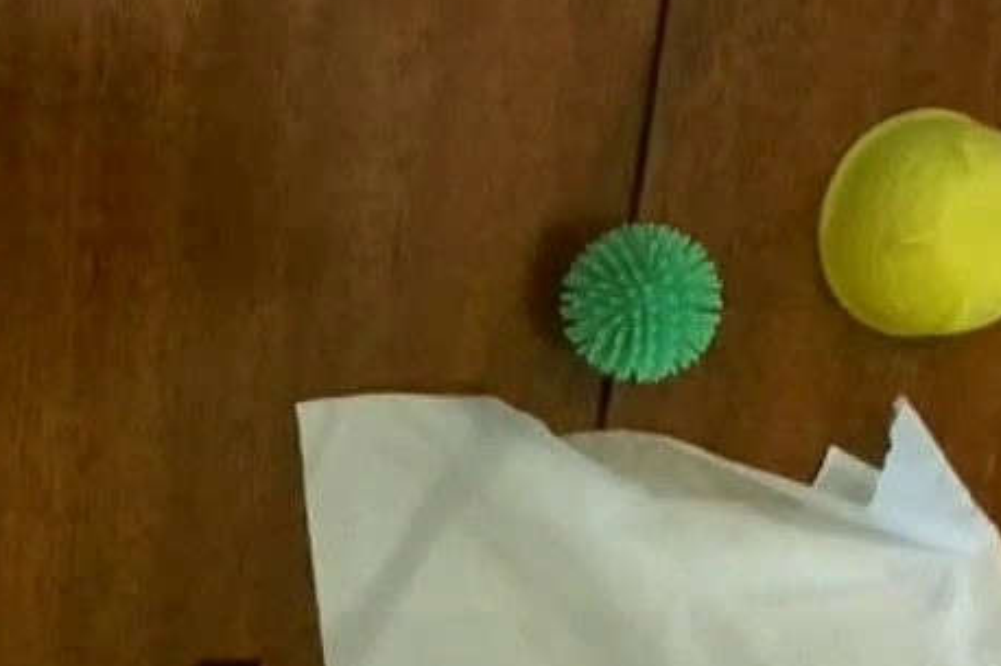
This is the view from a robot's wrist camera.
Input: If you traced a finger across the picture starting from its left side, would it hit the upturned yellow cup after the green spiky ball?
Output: Yes.
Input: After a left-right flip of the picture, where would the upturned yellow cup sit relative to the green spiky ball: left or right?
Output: Left.
